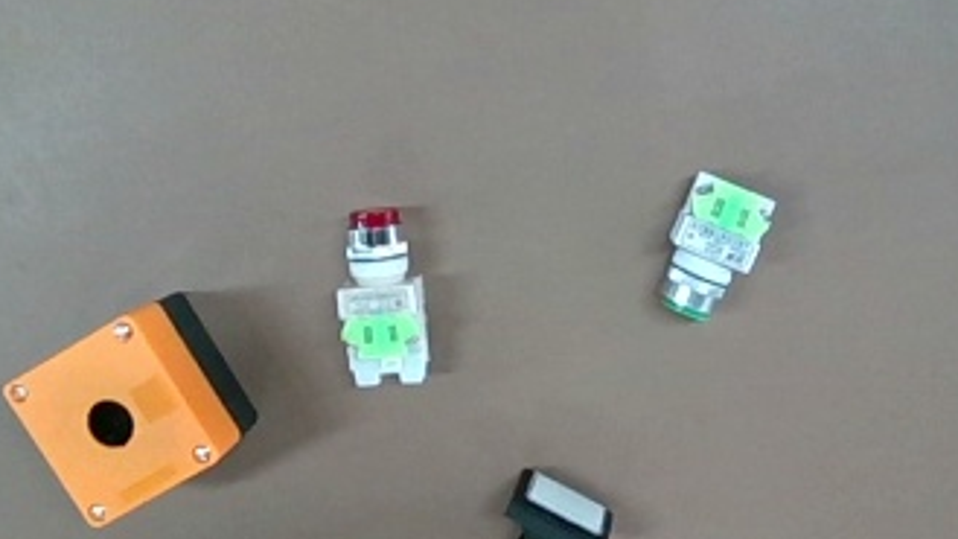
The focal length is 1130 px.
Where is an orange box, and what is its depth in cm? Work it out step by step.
Position in the image: (138, 409)
Edges: (47, 462), (222, 357)
Apparent size = sqrt((222 - 47)^2 + (462 - 357)^2) = 204 px
Actual size: about 9.1 cm
Depth = focal length * actual size / apparent size = 1130 * 9.1 / 204 = 50.4 cm
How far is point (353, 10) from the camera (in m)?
0.53
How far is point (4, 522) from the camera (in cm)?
58.1
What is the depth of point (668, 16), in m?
0.52
